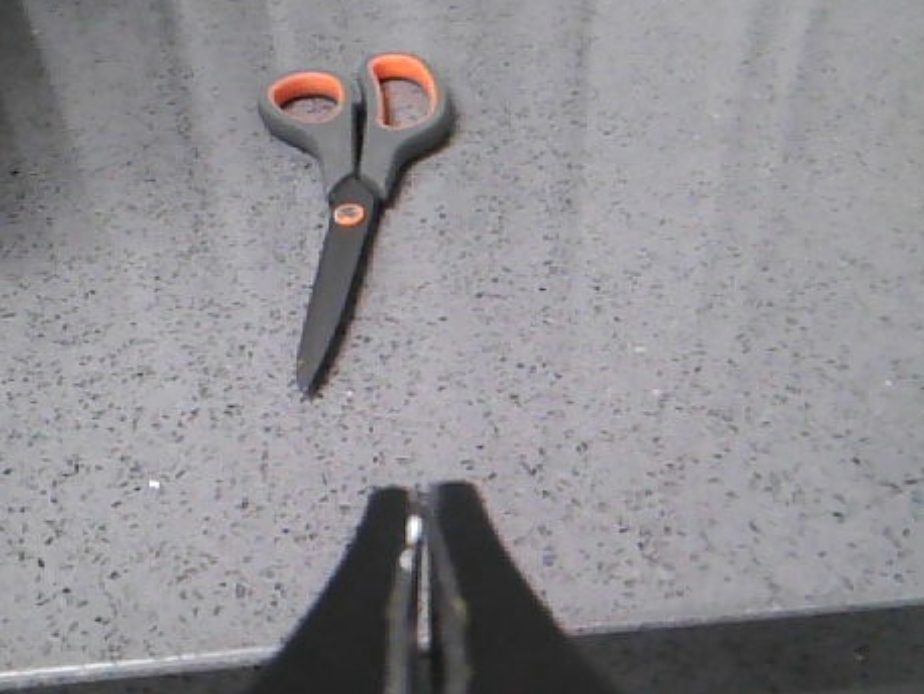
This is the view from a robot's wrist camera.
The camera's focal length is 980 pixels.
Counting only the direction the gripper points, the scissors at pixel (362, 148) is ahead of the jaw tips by 27.9 cm.
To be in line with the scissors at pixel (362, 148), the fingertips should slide 2.1 cm to the left.
